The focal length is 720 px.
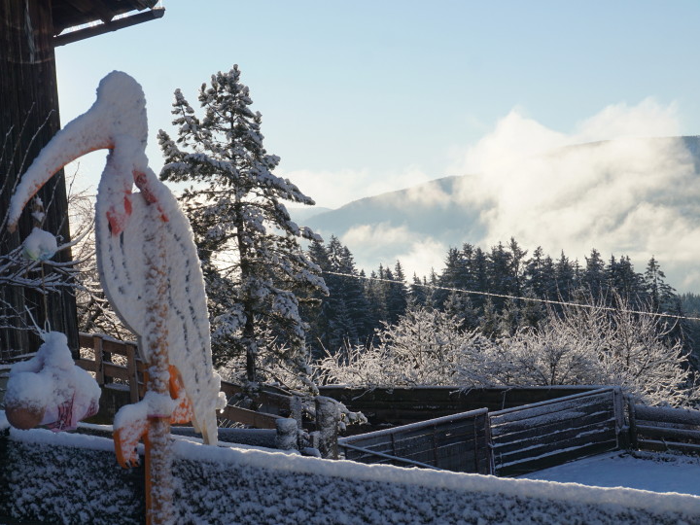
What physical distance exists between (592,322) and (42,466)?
24021 mm

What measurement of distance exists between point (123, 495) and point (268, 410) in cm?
1235

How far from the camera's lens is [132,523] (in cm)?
269

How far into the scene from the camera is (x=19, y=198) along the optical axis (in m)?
2.38

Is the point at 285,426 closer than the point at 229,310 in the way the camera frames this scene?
Yes

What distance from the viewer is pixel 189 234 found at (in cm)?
269

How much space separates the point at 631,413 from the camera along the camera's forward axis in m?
13.1

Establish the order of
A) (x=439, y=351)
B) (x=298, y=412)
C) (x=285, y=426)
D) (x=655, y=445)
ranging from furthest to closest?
(x=439, y=351) → (x=655, y=445) → (x=298, y=412) → (x=285, y=426)

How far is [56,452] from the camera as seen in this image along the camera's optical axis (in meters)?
2.85

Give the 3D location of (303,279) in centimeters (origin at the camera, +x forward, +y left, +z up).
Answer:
(1459, 94, -35)

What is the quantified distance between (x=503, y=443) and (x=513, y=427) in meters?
0.41

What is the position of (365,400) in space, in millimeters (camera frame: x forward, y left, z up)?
(16459, -345, -3159)

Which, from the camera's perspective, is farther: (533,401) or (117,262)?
(533,401)

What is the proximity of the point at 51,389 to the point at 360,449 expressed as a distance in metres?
7.72

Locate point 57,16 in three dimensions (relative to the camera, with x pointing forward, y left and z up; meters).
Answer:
(9.38, 3.85, 3.24)

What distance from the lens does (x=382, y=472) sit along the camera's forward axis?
2336 millimetres

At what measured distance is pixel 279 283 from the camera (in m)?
15.3

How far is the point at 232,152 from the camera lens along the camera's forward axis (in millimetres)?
14633

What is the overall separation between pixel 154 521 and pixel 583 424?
38.6 feet

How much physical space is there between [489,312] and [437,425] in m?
33.7

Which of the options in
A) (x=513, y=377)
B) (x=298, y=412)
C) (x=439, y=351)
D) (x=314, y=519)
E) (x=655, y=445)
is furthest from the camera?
(x=439, y=351)

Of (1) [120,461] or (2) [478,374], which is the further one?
(2) [478,374]

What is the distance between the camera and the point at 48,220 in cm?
815
